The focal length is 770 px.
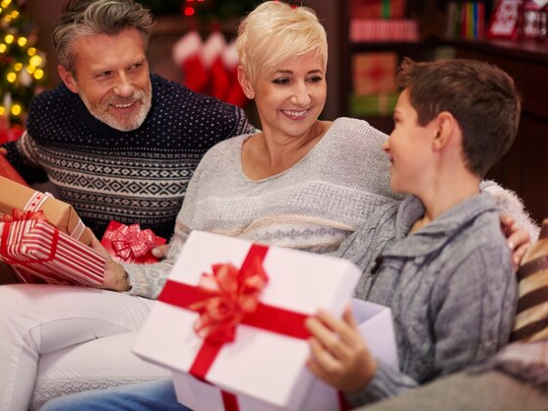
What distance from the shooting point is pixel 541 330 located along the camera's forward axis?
136 cm

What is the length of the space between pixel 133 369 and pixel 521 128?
264cm

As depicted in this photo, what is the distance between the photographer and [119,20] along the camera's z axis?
7.19 ft

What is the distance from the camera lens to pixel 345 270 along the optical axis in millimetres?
1230

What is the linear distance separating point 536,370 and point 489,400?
0.10m

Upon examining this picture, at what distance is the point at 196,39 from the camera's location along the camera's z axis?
539cm

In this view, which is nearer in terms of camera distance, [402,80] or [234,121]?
[402,80]

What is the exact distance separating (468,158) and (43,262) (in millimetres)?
936

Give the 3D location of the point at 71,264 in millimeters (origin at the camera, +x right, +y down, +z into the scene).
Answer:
(-464, 136, 1767)

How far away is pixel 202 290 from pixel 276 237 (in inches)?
22.3

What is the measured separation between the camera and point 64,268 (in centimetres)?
177

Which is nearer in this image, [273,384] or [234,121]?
[273,384]

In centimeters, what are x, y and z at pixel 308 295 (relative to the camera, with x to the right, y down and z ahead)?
(6, 15, 125)

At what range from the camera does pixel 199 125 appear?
230 centimetres

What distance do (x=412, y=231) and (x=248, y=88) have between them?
65cm

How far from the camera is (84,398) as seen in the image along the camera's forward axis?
5.35ft

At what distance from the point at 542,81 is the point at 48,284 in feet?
8.09

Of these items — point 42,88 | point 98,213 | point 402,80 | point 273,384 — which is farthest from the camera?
point 42,88

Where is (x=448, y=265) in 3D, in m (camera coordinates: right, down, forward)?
(0.31, 0.11, 1.39)

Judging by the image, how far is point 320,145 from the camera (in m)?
1.92

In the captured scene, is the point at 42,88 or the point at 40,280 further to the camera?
the point at 42,88

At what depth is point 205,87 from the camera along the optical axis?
5.50 metres

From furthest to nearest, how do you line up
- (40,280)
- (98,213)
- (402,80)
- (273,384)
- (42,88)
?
1. (42,88)
2. (98,213)
3. (40,280)
4. (402,80)
5. (273,384)
